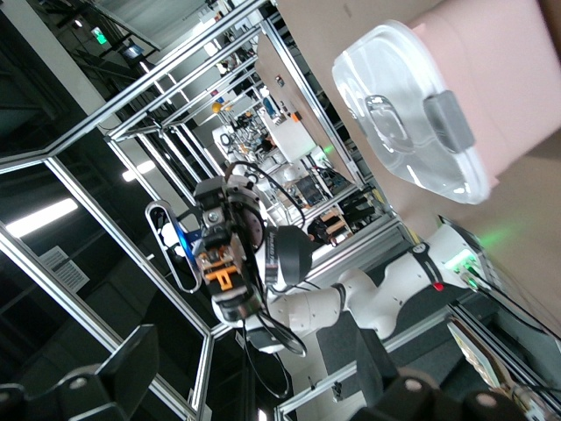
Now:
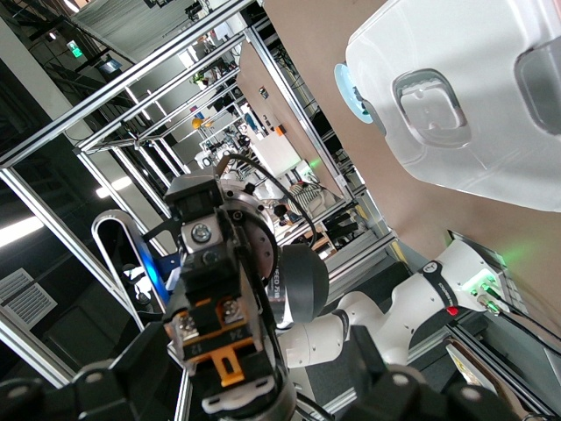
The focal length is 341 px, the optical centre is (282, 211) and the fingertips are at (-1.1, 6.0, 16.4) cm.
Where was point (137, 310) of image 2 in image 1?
[176, 267]
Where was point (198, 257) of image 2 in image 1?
[211, 229]
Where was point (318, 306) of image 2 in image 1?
[303, 272]
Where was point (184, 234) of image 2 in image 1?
[204, 217]
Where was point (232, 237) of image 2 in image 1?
[230, 219]
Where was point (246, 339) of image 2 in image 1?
[232, 267]
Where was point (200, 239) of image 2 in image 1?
[212, 219]
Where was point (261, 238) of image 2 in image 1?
[254, 220]
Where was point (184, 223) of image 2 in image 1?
[204, 211]
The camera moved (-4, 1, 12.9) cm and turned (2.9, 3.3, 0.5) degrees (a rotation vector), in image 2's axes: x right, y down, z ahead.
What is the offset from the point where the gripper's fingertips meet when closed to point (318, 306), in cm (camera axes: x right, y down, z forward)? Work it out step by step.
Match in image 1: (303, 272)
Lens distortion: small
Corrected for the turn = (303, 272) rotated by (-2.9, -3.3, -0.5) degrees = (284, 290)
Parallax in x = 284 - 318 = -34 px
Pixels from centre = 284 - 282 = 2 px
Depth = (focal length * move right - pixels from centre * move ahead) / parallax = (341 * (-4) - 2 * 12.9) / (-34) = (-1364 - 25.8) / (-34) = -1389.8 / (-34) = 40.9 cm
Right of the camera = (x - centre x) * depth / focal length = (318 - 282) * 40.9 / 341 = 4.3 cm
Down from the camera = (y - centre y) * depth / focal length = (306 - 211) * 40.9 / 341 = 11.4 cm
From the fingertips = (right, down, depth) - fingertips = (4.3, 11.4, 40.9) - (-1.1, 6.0, 16.4) = (5.4, 5.4, 24.5) cm
If I closed now, would that point be between the fingertips? no
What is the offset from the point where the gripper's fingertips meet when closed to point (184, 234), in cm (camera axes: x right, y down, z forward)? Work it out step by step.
Match in image 1: (204, 217)
Lens distortion: small
Corrected for the turn = (204, 217) rotated by (-2.9, -3.3, -0.5) degrees = (183, 235)
Parallax in x = 183 - 184 = -1 px, too small to triangulate
Depth ~ 15.2 cm
Right of the camera = (x - centre x) * depth / focal length = (184 - 282) * 15.2 / 341 = -4.4 cm
Down from the camera = (y - centre y) * depth / focal length = (234 - 211) * 15.2 / 341 = 1.0 cm
From the fingertips = (right, down, depth) - fingertips = (-4.4, 1.0, 15.2) - (-1.1, 6.0, 16.4) = (-3.3, -5.0, -1.2) cm
If I closed now, would that point be between the fingertips? no
